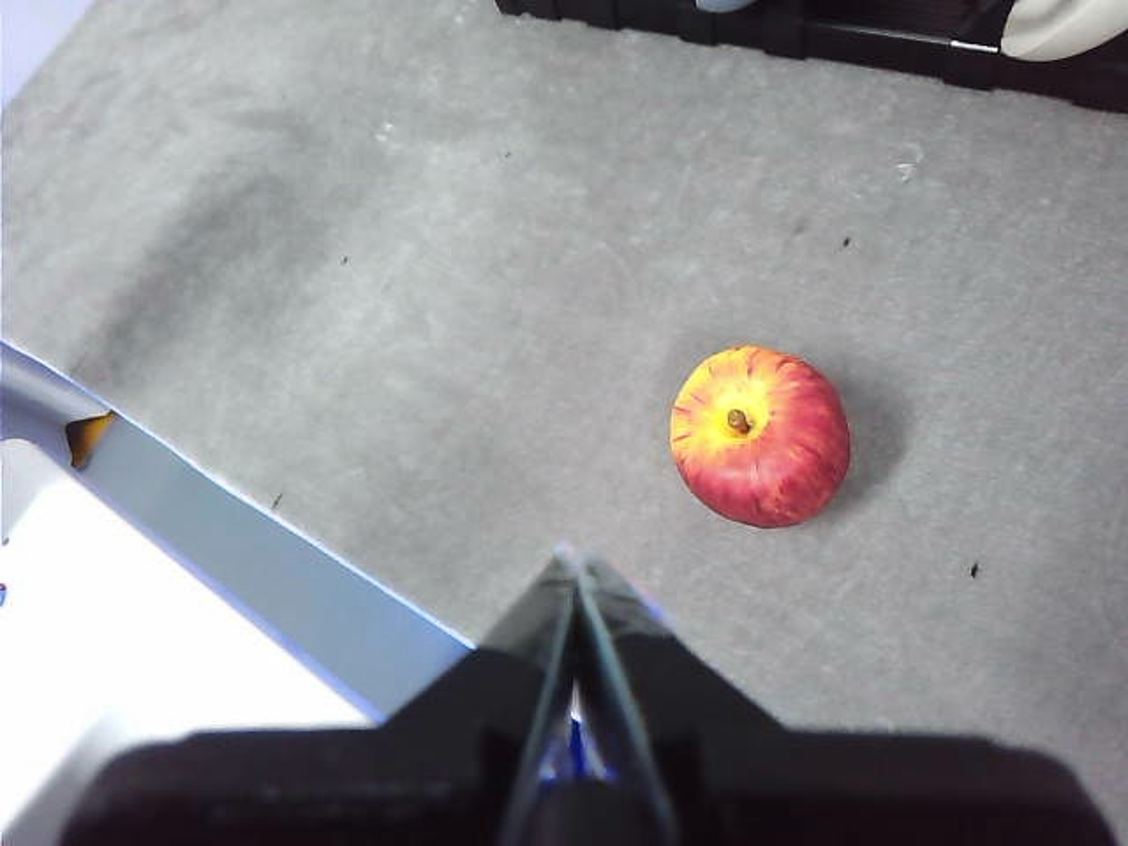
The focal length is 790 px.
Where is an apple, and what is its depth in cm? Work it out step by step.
Location: (760, 436)
Endpoints: (670, 437), (850, 437)
Size in the image = 850 − 670 = 180 px
Actual size ≈ 6.8 cm
Depth = focal length × actual size ÷ size in the image = 790 × 6.8 ÷ 180 = 29.8 cm
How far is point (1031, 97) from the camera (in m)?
0.385
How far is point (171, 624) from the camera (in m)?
0.430
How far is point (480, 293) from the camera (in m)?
0.453
